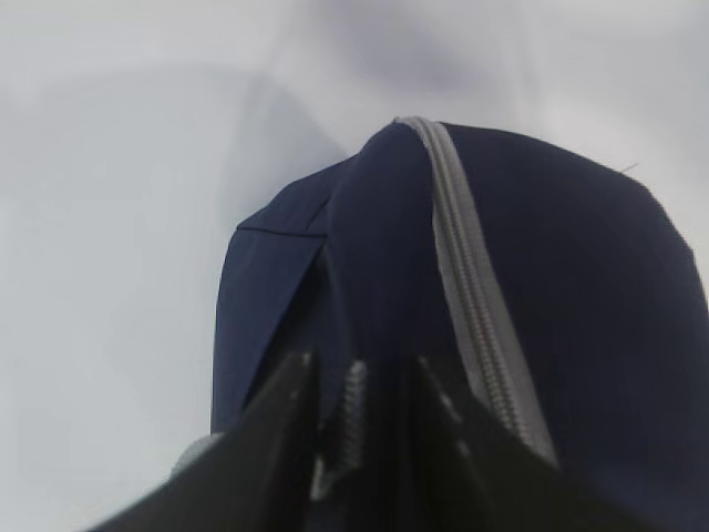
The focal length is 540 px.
Which of the spot at pixel 409,395 and the spot at pixel 164,47 is at the front, depth-wise? Tell me briefly.
the spot at pixel 409,395
Tell me the distance from the viewpoint to the spot at pixel 16,401. Tell me briefly.
Somewhere near 32.4 cm.
Is distance camera to the spot at pixel 579,121 smaller than 22 cm?
no
How far does the spot at pixel 96,212 lie from the point of view of this shot? Answer in a sentence.
It's about 33.6 cm away.
Checking: how far is the spot at pixel 663,49 from my camera right now? Tell me briefly.
Around 36.4 cm.
Work out how far the spot at pixel 612,52 is from the spot at pixel 16,401. Tell me briefly.
~43.0 cm
What's the distance to the spot at pixel 612,52 from the camera position? Tell me briefly.
36.1 cm or so.
